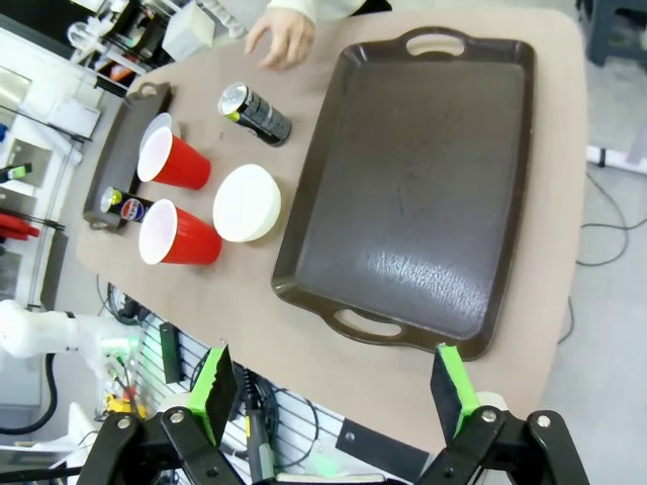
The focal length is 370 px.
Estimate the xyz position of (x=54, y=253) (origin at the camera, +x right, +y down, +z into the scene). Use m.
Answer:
(-3.232, 0.030, 3.474)

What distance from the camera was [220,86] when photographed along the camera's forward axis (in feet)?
2.237

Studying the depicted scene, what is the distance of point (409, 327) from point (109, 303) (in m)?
0.927

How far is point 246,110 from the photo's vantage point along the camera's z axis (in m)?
0.466

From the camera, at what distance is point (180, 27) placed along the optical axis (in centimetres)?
233.9

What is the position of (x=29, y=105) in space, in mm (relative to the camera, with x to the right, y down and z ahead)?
(-3101, -1507, 2672)

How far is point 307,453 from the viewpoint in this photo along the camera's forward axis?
587 millimetres

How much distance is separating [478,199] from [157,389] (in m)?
0.864

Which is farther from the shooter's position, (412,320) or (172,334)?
(172,334)

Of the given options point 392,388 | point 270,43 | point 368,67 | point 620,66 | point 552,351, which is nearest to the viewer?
point 552,351

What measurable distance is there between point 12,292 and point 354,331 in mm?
4761

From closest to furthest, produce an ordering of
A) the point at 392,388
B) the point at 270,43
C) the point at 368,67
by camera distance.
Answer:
the point at 392,388 → the point at 368,67 → the point at 270,43

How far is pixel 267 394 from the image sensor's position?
0.646 m

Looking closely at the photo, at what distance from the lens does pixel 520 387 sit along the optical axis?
0.324 meters

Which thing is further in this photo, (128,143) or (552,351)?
(128,143)

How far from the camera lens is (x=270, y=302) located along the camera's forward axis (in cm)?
50.8

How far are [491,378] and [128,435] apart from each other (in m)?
0.356

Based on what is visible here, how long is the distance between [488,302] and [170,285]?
1.775 ft

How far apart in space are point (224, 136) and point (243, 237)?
25.5 cm

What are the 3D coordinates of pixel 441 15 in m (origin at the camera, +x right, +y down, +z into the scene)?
(0.168, -0.351, 0.451)

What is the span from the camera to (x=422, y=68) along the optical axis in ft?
1.478

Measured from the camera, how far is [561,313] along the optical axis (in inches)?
12.50

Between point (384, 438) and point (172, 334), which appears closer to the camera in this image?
point (384, 438)
